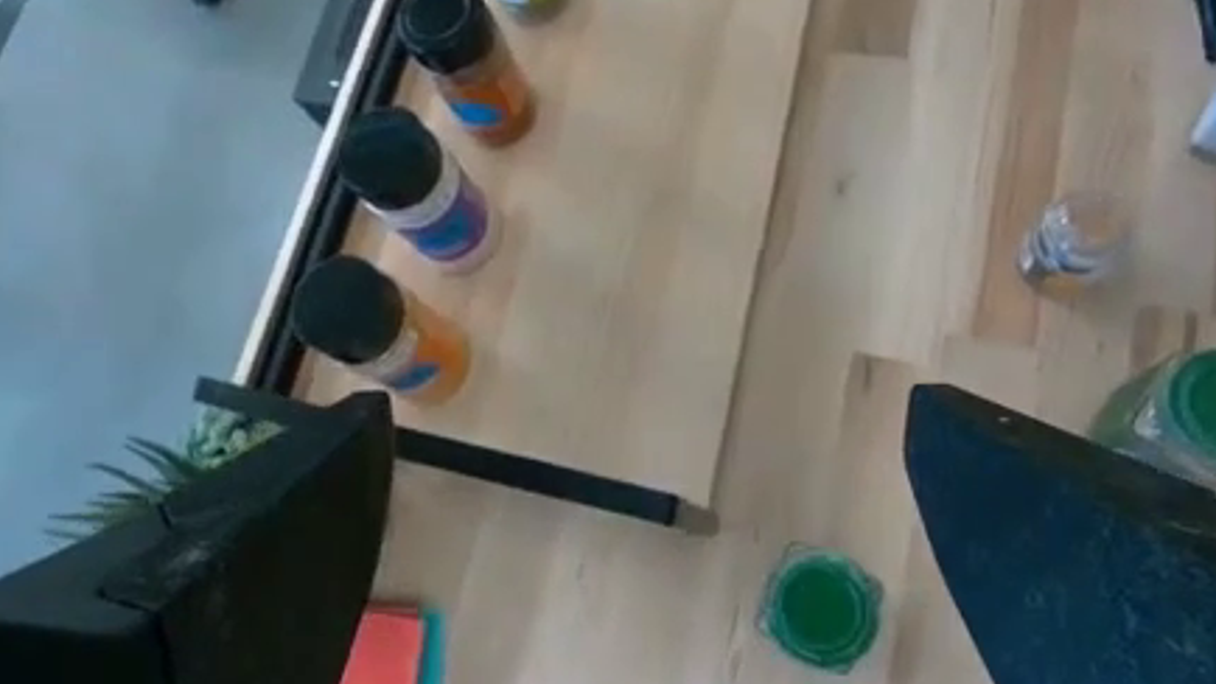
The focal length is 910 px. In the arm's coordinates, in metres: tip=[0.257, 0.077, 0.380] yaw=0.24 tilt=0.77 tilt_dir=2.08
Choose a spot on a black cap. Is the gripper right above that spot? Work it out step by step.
Black cap: pixel (393, 161)
Spot straight below the gripper: (764, 575)
Offset right in the picture ≈ -0.145 m
Offset up in the picture ≈ 0.177 m
Picture right, in the arm's axes = (cos(yaw), sin(yaw)) = (cos(0.24), sin(0.24)) = (0.971, 0.238)
Picture up, in the arm's axes = (-sin(yaw), cos(yaw)) = (-0.238, 0.971)
Move = offset right * picture right + offset up * picture up = -0.145 * (0.971, 0.238) + 0.177 * (-0.238, 0.971) = (-0.183, 0.137) m
Target = tip + move = (0.257, 0.077) + (-0.183, 0.137) = (0.074, 0.214) m
Length of the move = sqrt((-0.183)^2 + 0.137^2) = 0.229 m
Lined up (within 0.02 m)? 0.229 >= 0.02, so no
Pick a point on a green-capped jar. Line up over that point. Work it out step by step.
Green-capped jar: pixel (1203, 416)
Spot straight below the gripper: (764, 575)
Offset right in the picture ≈ 0.169 m
Offset up in the picture ≈ 0.053 m
Picture right, in the arm's axes = (cos(yaw), sin(yaw)) = (cos(0.24), sin(0.24)) = (0.971, 0.238)
Picture up, in the arm's axes = (-sin(yaw), cos(yaw)) = (-0.238, 0.971)
Move = offset right * picture right + offset up * picture up = 0.169 * (0.971, 0.238) + 0.053 * (-0.238, 0.971) = (0.151, 0.092) m
Target = tip + move = (0.257, 0.077) + (0.151, 0.092) = (0.408, 0.169) m
Length of the move = sqrt(0.151^2 + 0.092^2) = 0.177 m
Lined up already (within 0.02 m)? 0.177 >= 0.02, so no
